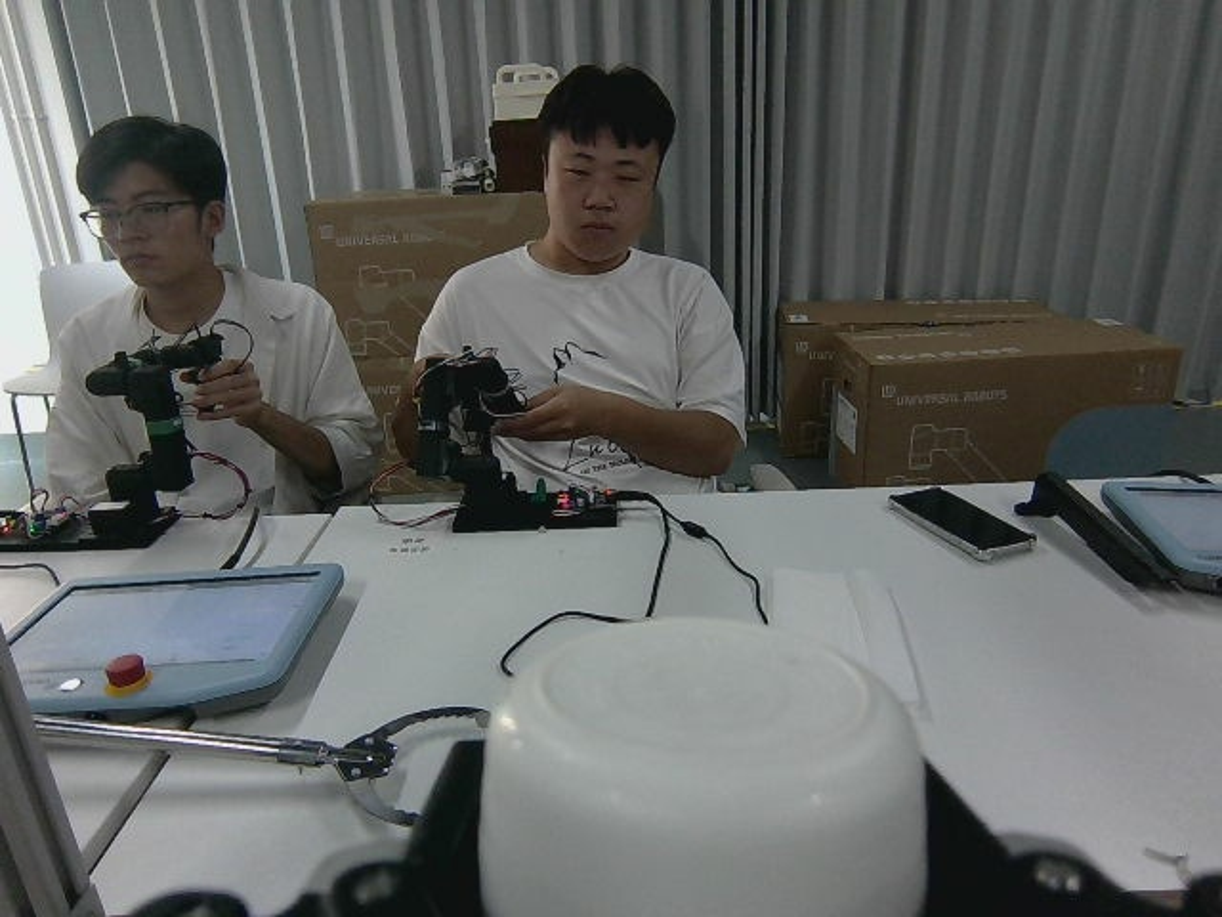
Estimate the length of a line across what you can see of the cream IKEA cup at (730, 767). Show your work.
Actual size ≈ 5.9 cm
Edges: (485, 767), (923, 767)
Apparent size = 923 − 485 = 438 px
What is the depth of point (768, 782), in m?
0.102
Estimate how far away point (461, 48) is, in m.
2.984
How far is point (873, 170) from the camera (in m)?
3.197
